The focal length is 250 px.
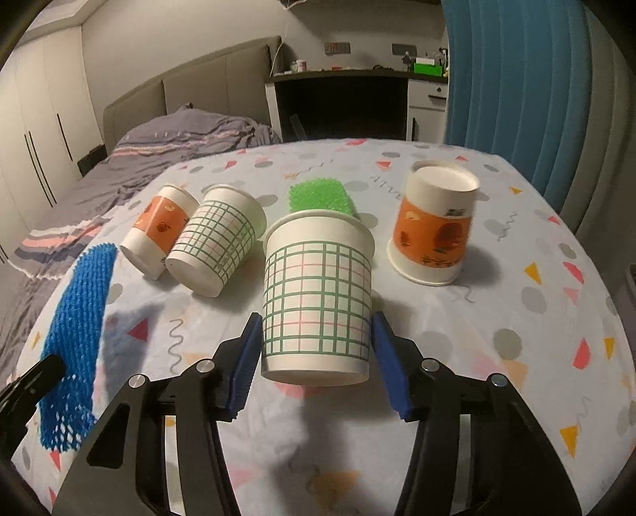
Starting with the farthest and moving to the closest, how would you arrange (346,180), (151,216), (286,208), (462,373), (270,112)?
(270,112) > (346,180) > (286,208) > (151,216) > (462,373)

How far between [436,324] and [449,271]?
4.5cm

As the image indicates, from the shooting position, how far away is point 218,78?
3.891ft

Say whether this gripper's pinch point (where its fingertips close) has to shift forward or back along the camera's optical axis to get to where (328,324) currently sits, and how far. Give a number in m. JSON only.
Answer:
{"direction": "back", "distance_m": 0.032}

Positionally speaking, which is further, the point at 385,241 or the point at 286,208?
the point at 286,208

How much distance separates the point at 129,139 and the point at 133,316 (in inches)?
68.02

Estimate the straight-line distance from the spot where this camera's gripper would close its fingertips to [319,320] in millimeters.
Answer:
33

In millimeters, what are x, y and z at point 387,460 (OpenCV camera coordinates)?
(38, 108, 95)

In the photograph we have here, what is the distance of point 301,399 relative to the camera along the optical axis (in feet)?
0.419

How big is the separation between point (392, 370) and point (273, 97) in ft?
4.339

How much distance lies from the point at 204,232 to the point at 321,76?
3.937 feet

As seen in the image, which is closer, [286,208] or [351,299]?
[351,299]

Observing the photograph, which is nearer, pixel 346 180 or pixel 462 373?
pixel 462 373

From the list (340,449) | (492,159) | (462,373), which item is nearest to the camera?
(340,449)

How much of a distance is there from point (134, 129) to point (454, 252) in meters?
1.970

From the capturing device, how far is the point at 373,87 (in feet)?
3.550

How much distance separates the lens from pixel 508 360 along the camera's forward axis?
12.2 cm

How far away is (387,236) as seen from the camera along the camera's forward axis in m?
0.226

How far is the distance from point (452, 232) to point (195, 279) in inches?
7.44

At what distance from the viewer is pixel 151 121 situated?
122.2 centimetres

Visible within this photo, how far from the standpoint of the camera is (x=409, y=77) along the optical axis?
88.5cm

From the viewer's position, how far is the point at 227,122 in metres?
1.219

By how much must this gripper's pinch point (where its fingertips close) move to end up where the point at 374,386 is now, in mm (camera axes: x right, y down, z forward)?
(33, 39, 0)

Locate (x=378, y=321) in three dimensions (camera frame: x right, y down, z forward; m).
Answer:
(0.028, 0.028, 0.109)

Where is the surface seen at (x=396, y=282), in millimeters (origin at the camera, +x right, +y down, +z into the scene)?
(62, 17, 186)

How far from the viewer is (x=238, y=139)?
1.071m

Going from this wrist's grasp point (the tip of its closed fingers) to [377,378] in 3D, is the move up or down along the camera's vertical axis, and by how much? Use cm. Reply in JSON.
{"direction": "down", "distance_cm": 3.5}
